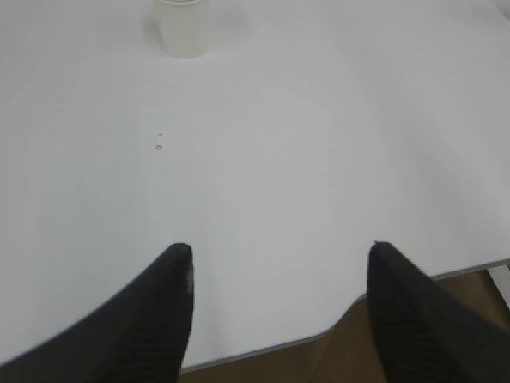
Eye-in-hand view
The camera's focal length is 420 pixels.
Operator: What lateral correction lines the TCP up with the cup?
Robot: Left by 108 mm
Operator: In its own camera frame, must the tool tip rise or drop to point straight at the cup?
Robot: Up
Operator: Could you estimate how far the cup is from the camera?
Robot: 491 mm
